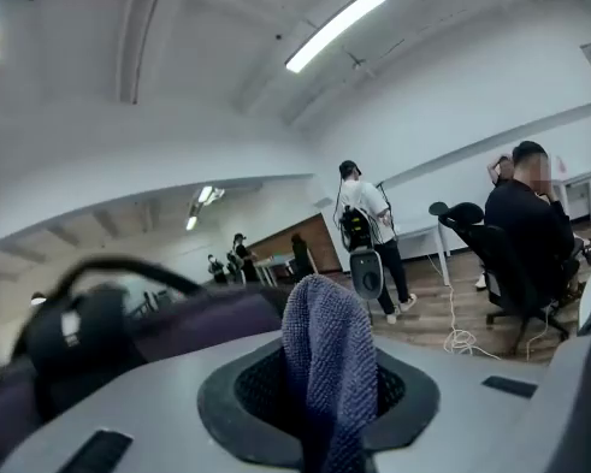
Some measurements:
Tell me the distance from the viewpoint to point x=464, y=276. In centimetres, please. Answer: Around 164.7 centimetres.
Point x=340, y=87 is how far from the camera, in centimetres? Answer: Around 236.8 centimetres.
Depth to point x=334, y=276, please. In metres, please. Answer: Around 3.864 metres.
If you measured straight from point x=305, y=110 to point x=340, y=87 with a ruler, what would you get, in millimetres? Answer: Around 695 millimetres.
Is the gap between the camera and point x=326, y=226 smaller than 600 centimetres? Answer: Yes.
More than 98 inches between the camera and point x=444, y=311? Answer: No.
